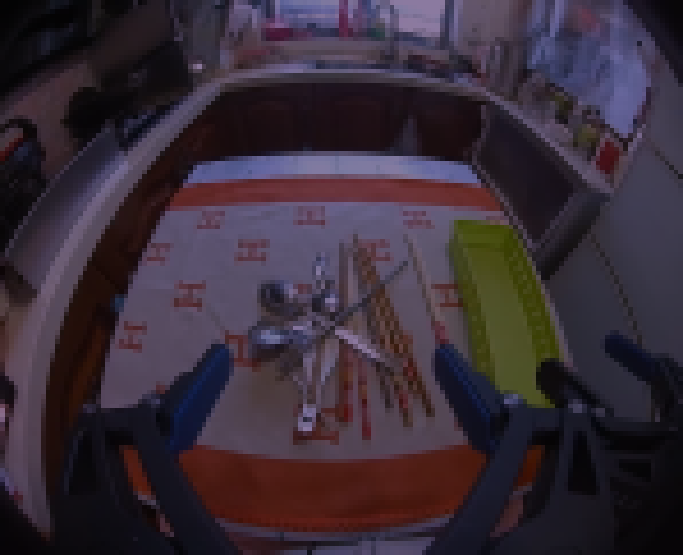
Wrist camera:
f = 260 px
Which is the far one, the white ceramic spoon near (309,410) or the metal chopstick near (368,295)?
the metal chopstick
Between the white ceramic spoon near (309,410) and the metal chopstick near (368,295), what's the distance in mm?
155 mm
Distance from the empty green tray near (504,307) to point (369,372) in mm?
218 mm
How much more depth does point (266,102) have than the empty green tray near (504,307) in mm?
526 mm
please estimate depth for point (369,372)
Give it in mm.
269 mm
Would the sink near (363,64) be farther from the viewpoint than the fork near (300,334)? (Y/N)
Y
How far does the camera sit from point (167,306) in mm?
309 mm
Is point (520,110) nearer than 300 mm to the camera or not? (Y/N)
N
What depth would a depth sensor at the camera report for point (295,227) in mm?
399 mm
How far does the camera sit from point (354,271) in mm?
353 mm
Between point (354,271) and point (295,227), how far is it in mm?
119 mm
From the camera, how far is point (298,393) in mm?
253 mm
